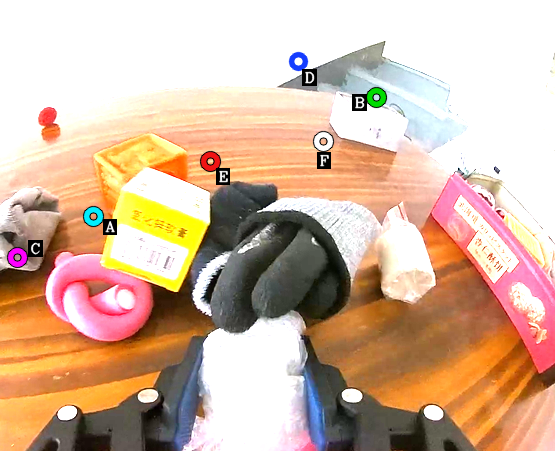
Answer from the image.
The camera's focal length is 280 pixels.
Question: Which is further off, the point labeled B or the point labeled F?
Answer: The point labeled B.

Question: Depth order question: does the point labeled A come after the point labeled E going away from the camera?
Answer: No.

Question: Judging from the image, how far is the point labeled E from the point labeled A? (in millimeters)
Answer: About 131 millimeters.

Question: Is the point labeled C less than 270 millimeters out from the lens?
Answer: Yes.

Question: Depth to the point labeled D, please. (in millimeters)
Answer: About 1623 millimeters.

